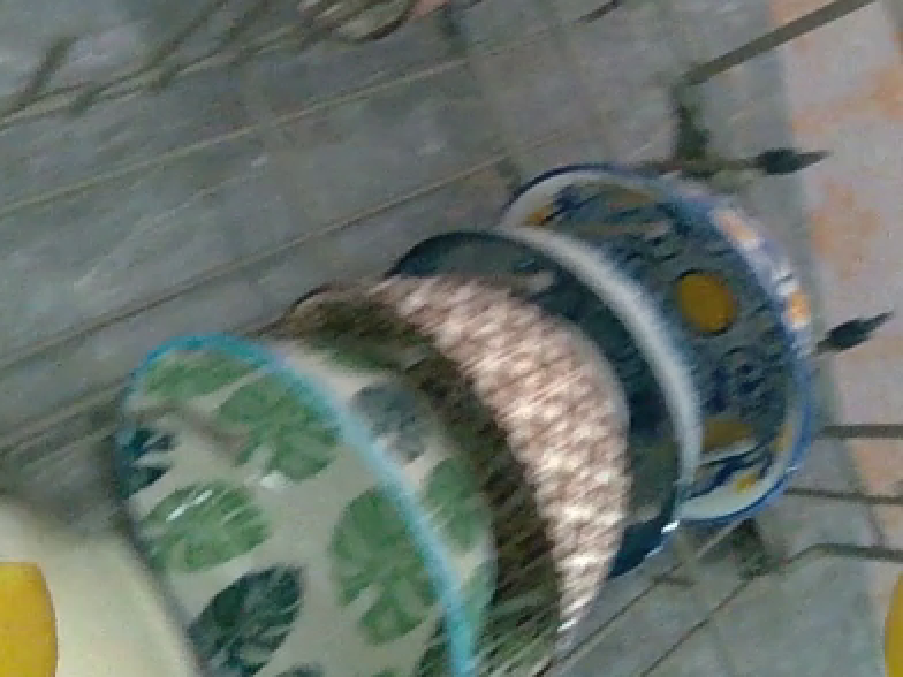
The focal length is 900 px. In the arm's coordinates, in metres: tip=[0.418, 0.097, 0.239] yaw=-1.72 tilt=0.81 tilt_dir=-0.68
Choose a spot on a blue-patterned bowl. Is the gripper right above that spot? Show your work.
Blue-patterned bowl: pixel (683, 240)
Spot straight below the gripper: (157, 517)
Gap right in the picture: about 0.125 m
Gap up in the picture: about 0.077 m
Picture right, in the arm's axes = (cos(yaw), sin(yaw)) = (cos(-1.72), sin(-1.72)) = (-0.149, -0.989)
Picture up, in the arm's axes = (-sin(yaw), cos(yaw)) = (0.989, -0.149)
Move = gap right * picture right + gap up * picture up = 0.125 * (-0.149, -0.989) + 0.077 * (0.989, -0.149) = (0.058, -0.135) m
Target = tip + move = (0.418, 0.097) + (0.058, -0.135) = (0.476, -0.038) m
Length of the move = sqrt(0.058^2 + (-0.135)^2) = 0.147 m
Lined up (within 0.02 m)? 0.147 >= 0.02, so no
